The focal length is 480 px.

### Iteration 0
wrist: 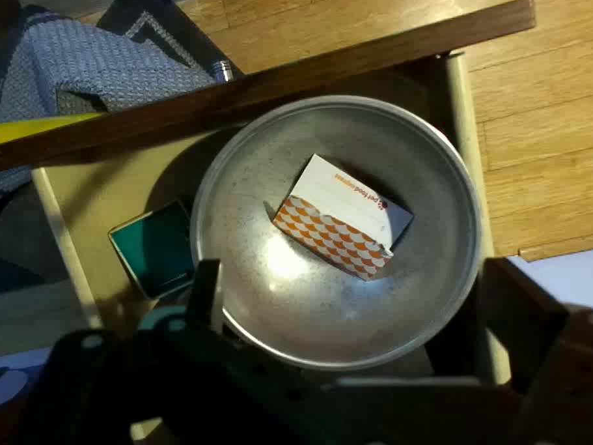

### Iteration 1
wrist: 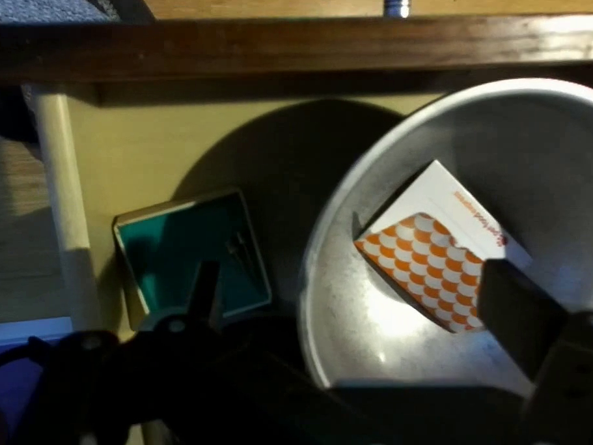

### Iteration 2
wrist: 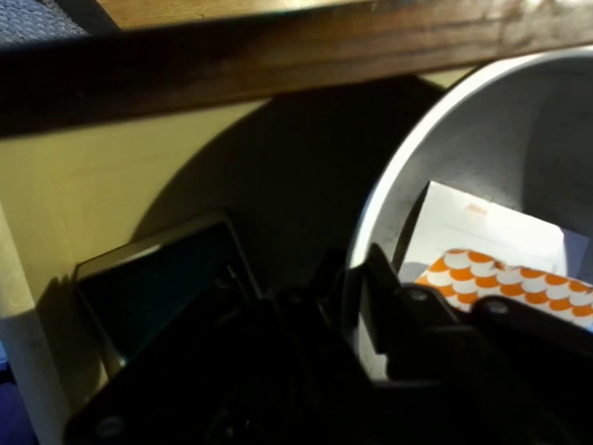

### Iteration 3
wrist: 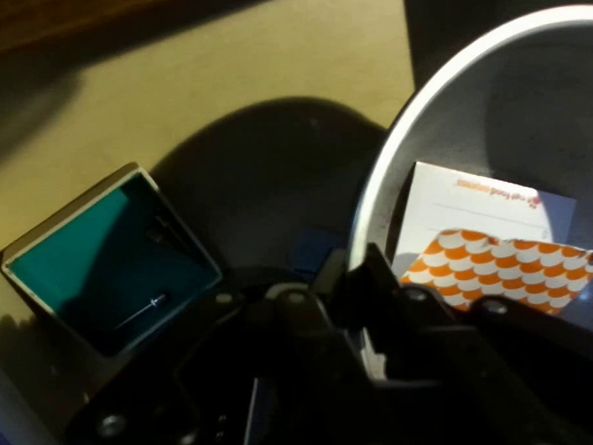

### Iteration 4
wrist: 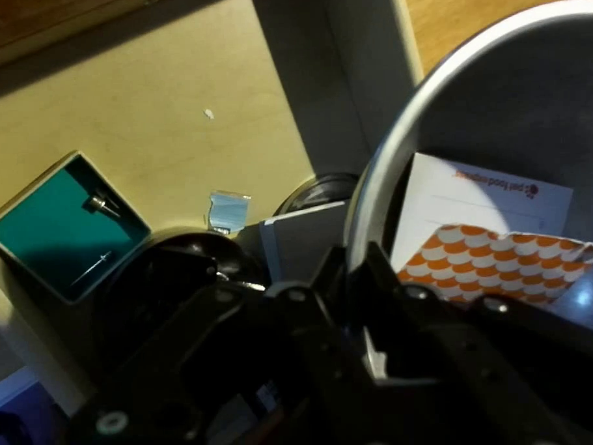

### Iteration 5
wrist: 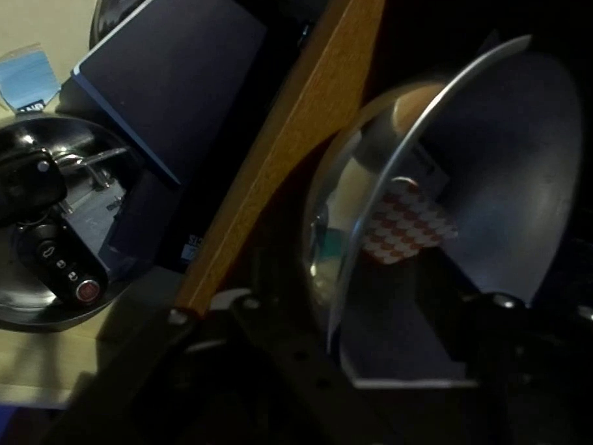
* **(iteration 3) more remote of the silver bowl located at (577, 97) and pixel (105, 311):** pixel (105, 311)
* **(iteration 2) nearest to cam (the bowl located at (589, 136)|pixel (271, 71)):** pixel (271, 71)
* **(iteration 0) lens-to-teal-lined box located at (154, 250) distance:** 40.2 centimeters
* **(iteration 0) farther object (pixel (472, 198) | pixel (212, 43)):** pixel (212, 43)
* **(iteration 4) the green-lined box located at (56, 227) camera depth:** 28.1 centimeters
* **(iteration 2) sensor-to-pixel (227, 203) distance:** 21.7 centimeters
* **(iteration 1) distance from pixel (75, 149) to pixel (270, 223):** 12.3 centimeters
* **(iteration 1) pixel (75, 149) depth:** 18.2 centimeters
